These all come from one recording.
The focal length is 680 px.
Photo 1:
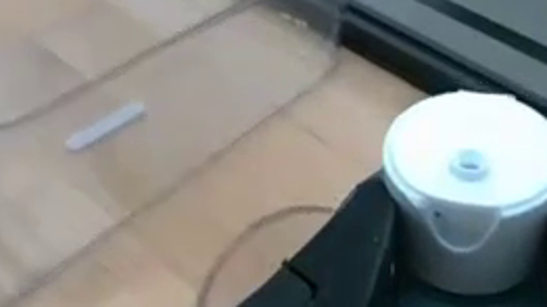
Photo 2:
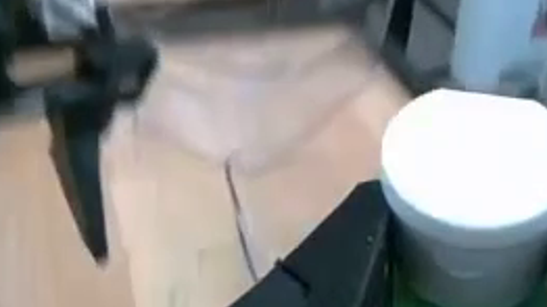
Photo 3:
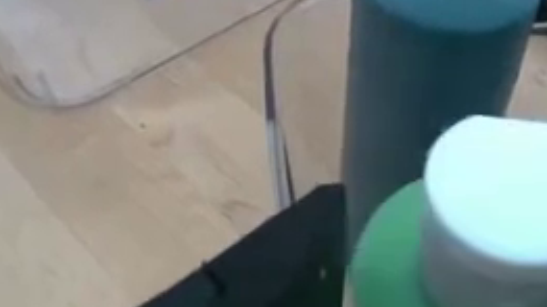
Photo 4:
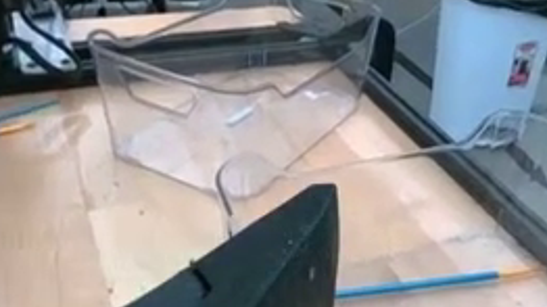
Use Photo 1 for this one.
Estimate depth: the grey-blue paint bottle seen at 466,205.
9 cm
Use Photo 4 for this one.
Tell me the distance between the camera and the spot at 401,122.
68 cm
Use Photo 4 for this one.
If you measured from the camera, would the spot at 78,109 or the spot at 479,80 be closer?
the spot at 78,109
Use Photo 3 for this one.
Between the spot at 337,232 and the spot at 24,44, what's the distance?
31 cm
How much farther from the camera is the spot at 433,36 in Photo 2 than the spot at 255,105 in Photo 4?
193 cm
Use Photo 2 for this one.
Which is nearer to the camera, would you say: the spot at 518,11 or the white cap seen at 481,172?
the white cap seen at 481,172
